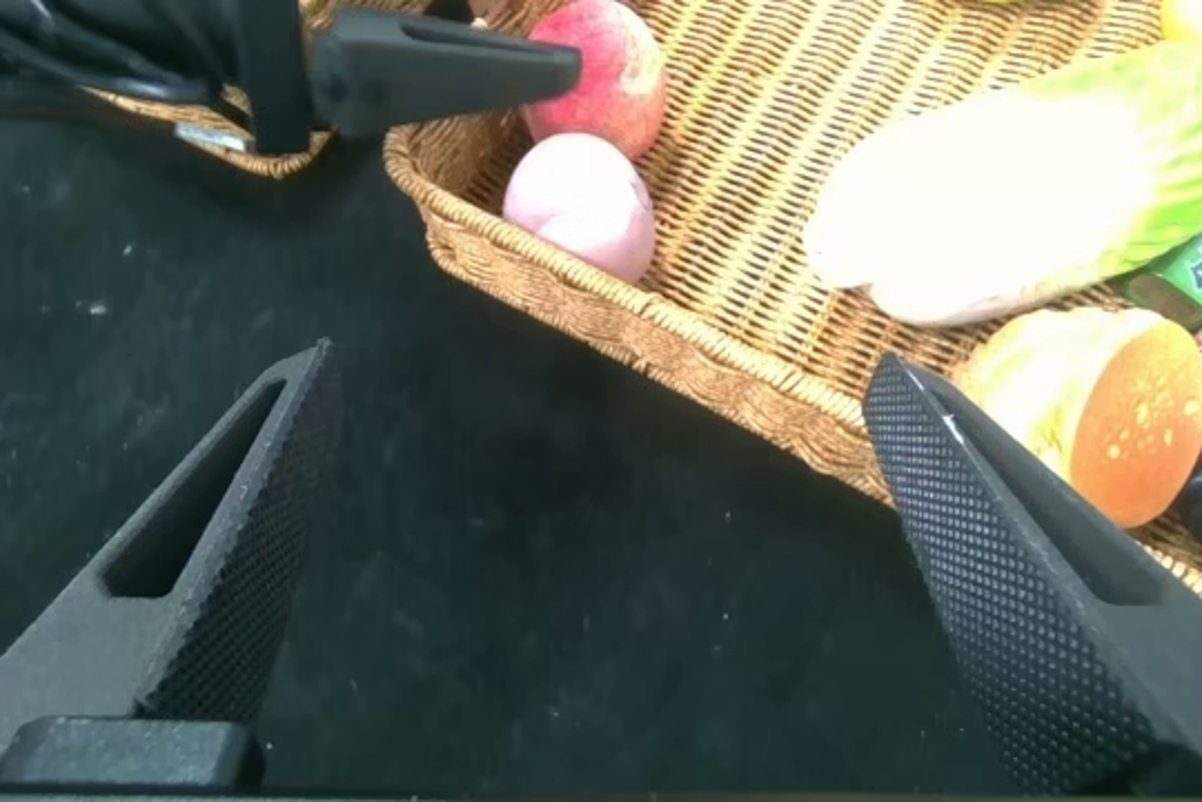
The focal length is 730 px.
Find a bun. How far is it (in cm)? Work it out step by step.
Pixel: (1085, 377)
Edges: (1020, 317), (1192, 462)
Apparent size = sqrt((1192 - 1020)^2 + (462 - 317)^2) = 225 px
Real size ≈ 7.4 cm
Depth = focal length * real size / apparent size = 730 * 7.4 / 225 = 24.0 cm
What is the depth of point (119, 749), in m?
0.062
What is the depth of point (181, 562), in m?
0.088
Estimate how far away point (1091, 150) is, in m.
0.243
